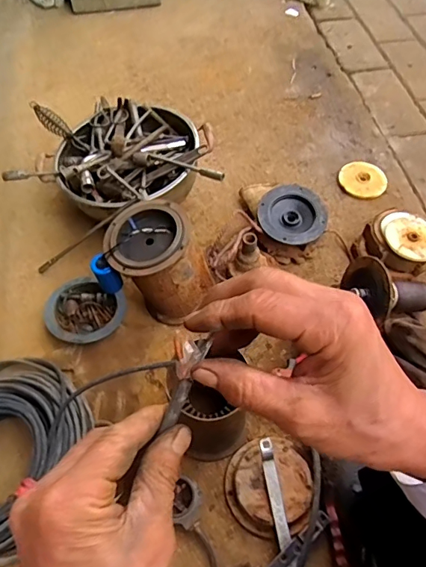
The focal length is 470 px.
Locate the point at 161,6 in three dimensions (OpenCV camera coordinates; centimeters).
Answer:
(-17.3, -92.6, 159.7)

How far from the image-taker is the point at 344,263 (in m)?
0.969

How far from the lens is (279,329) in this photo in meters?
0.228

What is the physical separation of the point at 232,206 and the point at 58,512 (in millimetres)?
910

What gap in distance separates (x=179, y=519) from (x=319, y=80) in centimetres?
119.7

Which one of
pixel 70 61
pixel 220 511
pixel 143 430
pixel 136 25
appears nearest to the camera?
pixel 143 430

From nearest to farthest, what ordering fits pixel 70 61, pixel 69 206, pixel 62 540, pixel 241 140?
pixel 62 540
pixel 69 206
pixel 241 140
pixel 70 61

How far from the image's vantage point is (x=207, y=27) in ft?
4.970

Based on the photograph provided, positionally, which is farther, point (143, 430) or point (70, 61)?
point (70, 61)

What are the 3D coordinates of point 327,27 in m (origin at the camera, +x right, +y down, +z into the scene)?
(0.367, -0.818, 1.516)

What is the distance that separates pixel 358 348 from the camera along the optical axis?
0.219 metres

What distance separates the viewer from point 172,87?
1.325m

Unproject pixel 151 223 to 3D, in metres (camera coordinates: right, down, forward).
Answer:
(-0.103, -0.100, 0.786)

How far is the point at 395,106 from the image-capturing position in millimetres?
1274

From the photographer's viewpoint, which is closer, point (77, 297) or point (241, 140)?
point (77, 297)

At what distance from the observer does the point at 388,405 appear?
22.7 cm

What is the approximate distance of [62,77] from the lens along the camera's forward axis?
135.3cm

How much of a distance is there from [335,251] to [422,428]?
790 millimetres

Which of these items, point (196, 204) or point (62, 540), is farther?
point (196, 204)

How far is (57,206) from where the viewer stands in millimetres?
1046

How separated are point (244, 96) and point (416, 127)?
1.522 feet

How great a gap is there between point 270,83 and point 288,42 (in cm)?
21.8

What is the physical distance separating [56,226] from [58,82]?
563 millimetres
